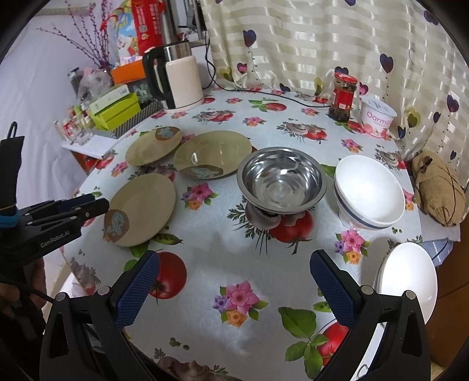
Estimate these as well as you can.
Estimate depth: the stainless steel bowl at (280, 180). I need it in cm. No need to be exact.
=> 29
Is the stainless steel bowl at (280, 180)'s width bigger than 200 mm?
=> nope
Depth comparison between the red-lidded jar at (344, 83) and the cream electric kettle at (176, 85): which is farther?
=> cream electric kettle
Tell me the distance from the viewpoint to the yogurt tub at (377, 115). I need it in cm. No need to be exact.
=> 31
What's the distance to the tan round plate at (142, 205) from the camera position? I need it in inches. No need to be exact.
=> 11
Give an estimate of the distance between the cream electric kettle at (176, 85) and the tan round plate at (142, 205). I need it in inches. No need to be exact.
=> 15
